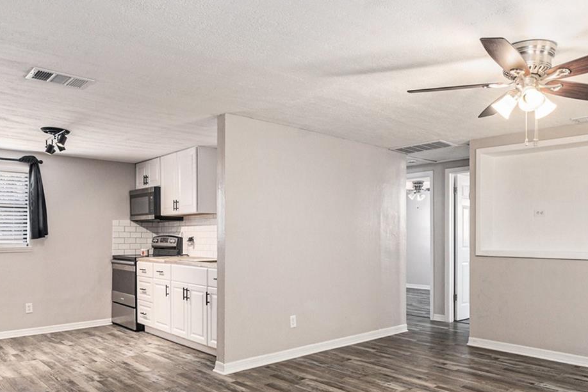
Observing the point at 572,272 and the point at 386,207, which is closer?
the point at 572,272

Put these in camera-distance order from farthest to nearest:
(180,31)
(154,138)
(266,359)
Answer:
(154,138), (266,359), (180,31)

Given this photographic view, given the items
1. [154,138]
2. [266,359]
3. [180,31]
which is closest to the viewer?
[180,31]

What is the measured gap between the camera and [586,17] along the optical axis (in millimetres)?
2574

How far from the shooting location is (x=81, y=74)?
3558 mm

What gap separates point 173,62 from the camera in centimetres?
332

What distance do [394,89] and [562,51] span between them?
3.77 feet

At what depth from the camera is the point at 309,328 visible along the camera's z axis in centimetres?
514

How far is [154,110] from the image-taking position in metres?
4.43

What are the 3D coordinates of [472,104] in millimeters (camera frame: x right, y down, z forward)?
(1470, -734, 4184)

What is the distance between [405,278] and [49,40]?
466 cm

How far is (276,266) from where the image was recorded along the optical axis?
4.91 meters

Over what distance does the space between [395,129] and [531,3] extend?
2.66m

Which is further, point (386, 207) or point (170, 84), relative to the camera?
point (386, 207)

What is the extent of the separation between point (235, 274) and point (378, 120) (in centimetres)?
193

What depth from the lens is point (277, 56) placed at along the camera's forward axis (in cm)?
320

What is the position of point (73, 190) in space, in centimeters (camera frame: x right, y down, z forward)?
(-289, -4, 689)

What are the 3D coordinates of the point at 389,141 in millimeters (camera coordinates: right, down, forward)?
(1085, -594, 5735)

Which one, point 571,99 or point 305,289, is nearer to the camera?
point 571,99

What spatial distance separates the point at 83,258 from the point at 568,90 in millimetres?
6049

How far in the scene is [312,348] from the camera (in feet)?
16.8

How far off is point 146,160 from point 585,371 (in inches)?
228

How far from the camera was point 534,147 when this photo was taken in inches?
200
